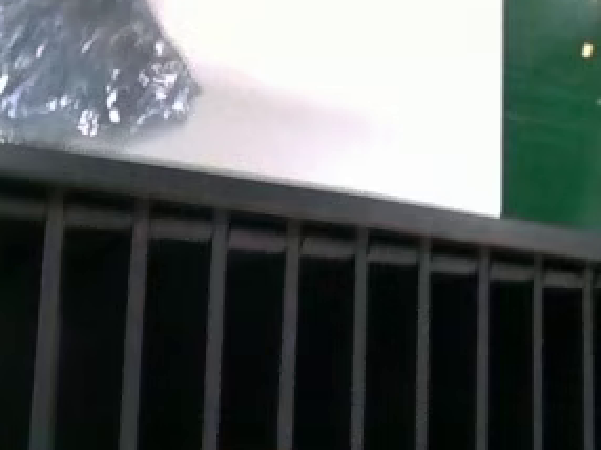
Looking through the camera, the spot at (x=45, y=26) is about 18.6in away.
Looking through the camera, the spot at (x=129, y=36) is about 19.8in away.
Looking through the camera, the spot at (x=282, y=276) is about 15.8in away.
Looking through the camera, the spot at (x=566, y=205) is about 65.2in away.
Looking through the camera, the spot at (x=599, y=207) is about 66.9in away.
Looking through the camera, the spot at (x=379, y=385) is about 17.7in away.
